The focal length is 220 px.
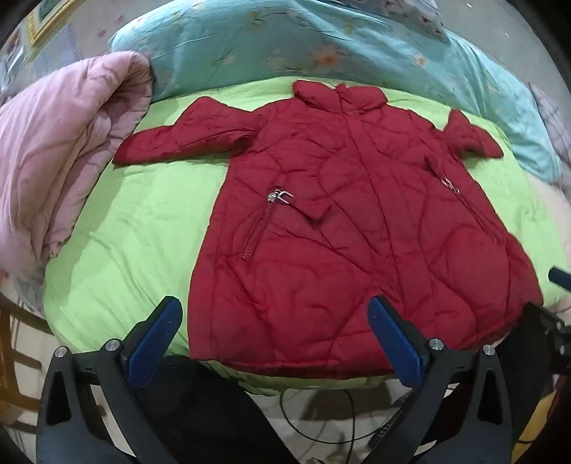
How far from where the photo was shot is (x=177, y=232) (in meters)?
0.33

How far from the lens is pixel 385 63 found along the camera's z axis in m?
0.45

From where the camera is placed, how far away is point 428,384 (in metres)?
0.04

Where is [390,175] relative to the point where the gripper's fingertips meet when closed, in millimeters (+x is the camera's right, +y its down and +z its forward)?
(167, -120, 152)

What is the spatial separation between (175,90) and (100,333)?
684 mm

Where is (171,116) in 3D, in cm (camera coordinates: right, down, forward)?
(-31.3, -35.4, 53.9)

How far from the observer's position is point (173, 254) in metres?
0.30

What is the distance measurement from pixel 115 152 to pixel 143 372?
2.040 ft

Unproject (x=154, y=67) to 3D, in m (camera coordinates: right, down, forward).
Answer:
(-0.378, -0.520, 0.459)

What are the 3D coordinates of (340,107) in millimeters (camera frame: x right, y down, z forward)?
(143, -278, 410)

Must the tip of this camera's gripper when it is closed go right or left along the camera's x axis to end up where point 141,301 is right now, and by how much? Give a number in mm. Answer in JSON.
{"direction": "left", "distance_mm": 178}

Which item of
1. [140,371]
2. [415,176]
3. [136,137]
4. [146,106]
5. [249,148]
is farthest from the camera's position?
[146,106]

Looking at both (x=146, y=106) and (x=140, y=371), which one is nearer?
(x=140, y=371)

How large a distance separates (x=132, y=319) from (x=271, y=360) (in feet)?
0.62

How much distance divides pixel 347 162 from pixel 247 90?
16.53 inches

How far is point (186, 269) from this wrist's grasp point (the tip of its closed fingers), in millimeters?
197

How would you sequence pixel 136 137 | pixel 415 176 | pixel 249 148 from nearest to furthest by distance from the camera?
pixel 415 176 → pixel 249 148 → pixel 136 137

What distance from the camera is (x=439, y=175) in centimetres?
28.2

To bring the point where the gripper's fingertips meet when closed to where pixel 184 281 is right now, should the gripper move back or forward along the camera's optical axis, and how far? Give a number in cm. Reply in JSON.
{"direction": "forward", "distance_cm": 14.2}

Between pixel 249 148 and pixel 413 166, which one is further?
pixel 249 148

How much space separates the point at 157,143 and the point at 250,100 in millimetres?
267

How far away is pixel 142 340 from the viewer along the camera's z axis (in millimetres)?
68

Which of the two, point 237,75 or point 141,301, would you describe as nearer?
point 141,301

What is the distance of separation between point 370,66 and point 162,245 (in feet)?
2.31

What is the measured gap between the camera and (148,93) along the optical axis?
0.51 metres

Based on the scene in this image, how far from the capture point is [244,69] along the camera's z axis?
50.3cm

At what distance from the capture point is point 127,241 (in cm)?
31.0
